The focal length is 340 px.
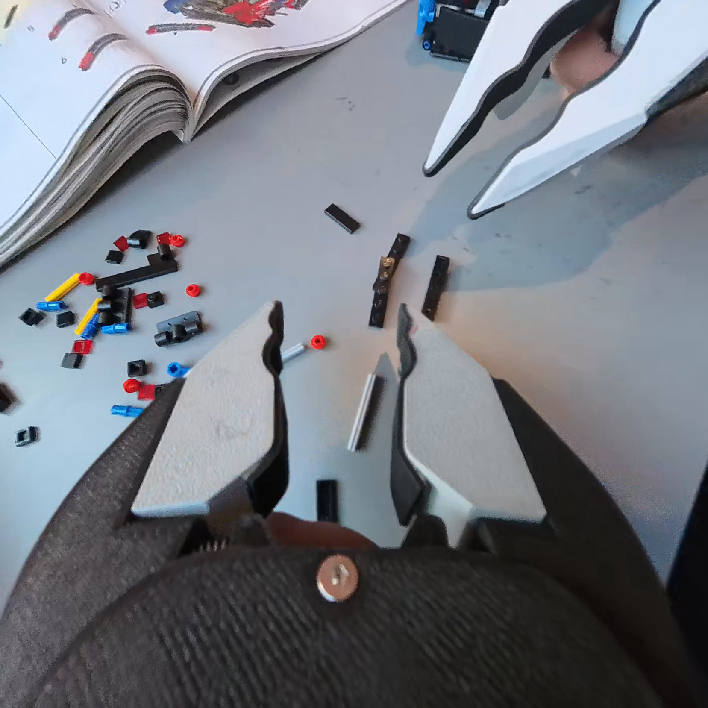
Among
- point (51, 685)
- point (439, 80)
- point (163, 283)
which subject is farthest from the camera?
point (439, 80)

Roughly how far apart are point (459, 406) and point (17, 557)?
0.690 feet

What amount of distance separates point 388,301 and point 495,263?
67 mm

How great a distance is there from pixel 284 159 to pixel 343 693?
0.26 metres

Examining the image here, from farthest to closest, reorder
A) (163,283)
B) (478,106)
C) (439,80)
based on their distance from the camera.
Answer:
(439,80) → (163,283) → (478,106)

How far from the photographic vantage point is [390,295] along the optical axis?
19.6 cm

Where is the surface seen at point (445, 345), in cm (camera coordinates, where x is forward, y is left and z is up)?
(10.6, -2.8, 0.4)

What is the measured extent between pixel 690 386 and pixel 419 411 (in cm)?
17.6

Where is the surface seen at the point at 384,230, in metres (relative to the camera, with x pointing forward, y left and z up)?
(0.209, -0.019, 0.078)

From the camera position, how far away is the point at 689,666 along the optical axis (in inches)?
1.93

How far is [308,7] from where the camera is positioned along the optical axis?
274 millimetres

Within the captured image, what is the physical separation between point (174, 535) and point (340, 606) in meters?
0.03

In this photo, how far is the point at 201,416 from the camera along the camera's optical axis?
0.08m

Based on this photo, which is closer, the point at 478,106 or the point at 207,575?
the point at 207,575

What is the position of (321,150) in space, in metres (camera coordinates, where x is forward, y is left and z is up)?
(0.230, 0.023, 0.142)

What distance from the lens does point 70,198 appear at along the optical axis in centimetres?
20.4

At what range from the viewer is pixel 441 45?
0.24 meters

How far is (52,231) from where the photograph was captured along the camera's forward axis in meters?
0.21

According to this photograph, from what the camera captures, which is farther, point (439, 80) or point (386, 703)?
point (439, 80)

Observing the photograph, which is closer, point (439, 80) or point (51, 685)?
point (51, 685)

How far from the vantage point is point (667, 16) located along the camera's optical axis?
115 mm

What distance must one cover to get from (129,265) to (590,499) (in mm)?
243

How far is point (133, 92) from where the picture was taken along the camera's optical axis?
0.19 m
